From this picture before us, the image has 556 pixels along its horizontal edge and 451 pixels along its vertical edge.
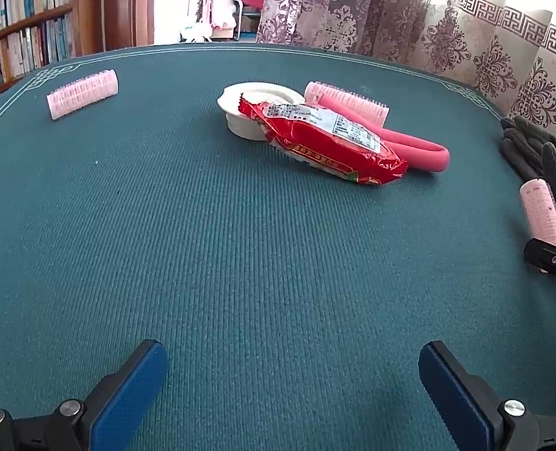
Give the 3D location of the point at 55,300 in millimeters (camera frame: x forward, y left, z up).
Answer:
(117, 109, -33)

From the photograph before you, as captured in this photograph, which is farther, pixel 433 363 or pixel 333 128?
pixel 333 128

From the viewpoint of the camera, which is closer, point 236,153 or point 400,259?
point 400,259

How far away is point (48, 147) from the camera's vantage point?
195 millimetres

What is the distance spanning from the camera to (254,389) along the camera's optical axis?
0.345ft

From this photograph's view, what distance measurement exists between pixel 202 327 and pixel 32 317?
0.089 m

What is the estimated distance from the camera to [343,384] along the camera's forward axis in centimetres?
10.9

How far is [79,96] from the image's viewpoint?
222mm

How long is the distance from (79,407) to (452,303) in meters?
0.169

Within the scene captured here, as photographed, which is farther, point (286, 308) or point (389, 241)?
point (389, 241)

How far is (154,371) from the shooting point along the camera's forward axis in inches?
3.71

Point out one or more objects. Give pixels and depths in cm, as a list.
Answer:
- white round lid (243, 125): 20.5 cm

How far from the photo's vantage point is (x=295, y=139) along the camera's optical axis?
182mm

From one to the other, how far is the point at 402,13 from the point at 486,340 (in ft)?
1.802

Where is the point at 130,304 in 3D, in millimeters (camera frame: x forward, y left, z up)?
(123, 66, -34)

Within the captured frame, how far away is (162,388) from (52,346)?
0.189 ft

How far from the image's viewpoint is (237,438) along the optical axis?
0.296ft

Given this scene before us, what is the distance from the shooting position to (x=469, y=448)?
2.14 inches
